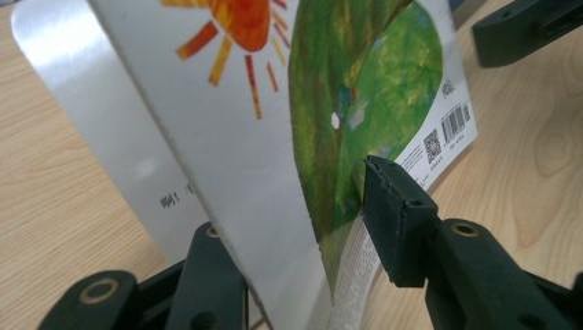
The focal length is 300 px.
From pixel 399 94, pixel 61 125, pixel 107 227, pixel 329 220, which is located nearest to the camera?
pixel 329 220

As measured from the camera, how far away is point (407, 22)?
12.2cm

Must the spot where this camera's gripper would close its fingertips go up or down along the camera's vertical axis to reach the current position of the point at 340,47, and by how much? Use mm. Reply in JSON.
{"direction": "up", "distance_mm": 42}

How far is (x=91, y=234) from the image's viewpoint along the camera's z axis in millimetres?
150

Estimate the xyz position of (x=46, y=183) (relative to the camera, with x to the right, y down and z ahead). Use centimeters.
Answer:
(-13.9, 1.0, 16.8)

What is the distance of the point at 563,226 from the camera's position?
158 millimetres

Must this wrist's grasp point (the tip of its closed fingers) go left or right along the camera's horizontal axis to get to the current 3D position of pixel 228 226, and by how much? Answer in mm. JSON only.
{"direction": "left", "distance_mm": 22}

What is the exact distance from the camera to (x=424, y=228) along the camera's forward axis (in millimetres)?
71

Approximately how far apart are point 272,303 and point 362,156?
5.5cm

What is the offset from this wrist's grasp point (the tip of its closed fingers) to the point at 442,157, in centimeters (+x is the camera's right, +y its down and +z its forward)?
(7.2, -1.2, 4.9)

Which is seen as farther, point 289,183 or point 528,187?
point 528,187

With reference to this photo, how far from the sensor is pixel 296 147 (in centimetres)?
7.2

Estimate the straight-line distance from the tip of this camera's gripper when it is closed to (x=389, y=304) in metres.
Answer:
0.067

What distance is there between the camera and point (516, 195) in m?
0.169

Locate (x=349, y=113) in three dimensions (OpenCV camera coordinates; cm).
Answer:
(1.8, -1.6, 9.2)

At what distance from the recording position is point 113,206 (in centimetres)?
15.9

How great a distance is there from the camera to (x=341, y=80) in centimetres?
8.8

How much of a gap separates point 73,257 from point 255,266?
12.8 cm

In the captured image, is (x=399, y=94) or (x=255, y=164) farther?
(x=399, y=94)

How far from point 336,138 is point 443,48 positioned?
0.109m

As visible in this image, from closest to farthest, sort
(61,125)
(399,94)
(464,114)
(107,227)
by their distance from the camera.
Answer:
(399,94), (107,227), (464,114), (61,125)

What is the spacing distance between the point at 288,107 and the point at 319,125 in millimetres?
14

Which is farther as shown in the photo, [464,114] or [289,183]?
[464,114]

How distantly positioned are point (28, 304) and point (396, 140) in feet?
0.564

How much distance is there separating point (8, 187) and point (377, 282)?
0.668 ft

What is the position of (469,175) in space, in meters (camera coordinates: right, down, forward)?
(0.106, 0.006, 0.178)

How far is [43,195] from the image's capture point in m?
0.163
